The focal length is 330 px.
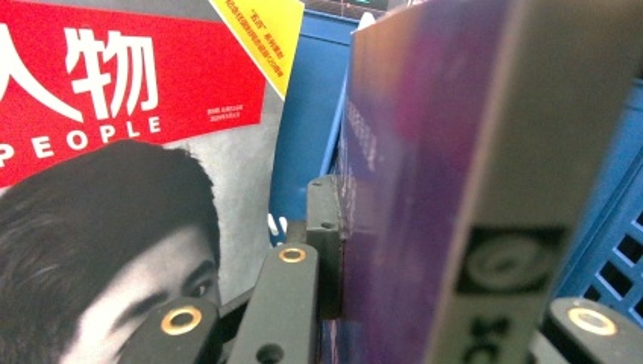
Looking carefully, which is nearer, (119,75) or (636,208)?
(119,75)

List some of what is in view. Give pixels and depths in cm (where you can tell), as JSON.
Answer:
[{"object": "upright purple magazine", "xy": [410, 152]}, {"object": "red-covered magazine", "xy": [114, 91], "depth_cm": 11.4}]

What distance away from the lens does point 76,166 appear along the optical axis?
0.11 m

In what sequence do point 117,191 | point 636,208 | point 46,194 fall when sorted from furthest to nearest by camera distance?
point 636,208 > point 117,191 > point 46,194

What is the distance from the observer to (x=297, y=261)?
3.04 inches

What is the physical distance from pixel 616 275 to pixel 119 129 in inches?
10.21

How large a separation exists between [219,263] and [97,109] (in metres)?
0.10

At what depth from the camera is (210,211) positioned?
0.553 ft

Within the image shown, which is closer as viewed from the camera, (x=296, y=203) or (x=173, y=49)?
(x=173, y=49)

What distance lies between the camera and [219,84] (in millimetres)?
151

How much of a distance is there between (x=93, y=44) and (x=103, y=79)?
0.01 m

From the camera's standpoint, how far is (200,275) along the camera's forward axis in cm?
16.7

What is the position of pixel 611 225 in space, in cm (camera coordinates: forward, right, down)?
(19.1, 17.1, 2.6)

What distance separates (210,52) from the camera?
141 mm

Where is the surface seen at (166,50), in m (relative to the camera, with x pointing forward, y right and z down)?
(0.126, -0.059, -0.050)

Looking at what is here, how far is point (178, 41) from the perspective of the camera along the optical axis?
0.13 metres

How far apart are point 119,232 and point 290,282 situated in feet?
0.29

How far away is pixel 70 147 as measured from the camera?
105mm
